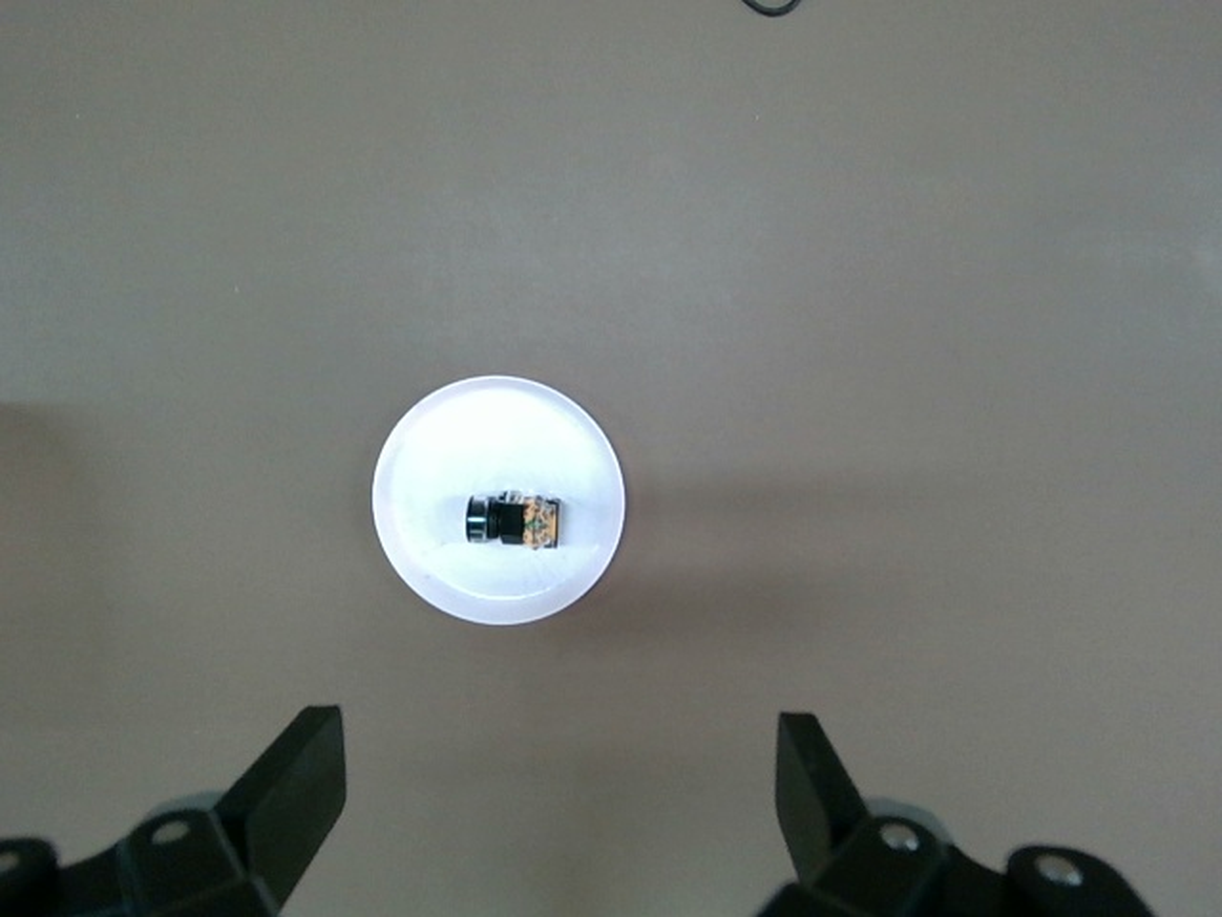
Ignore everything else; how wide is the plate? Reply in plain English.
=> About 7.3 inches across.
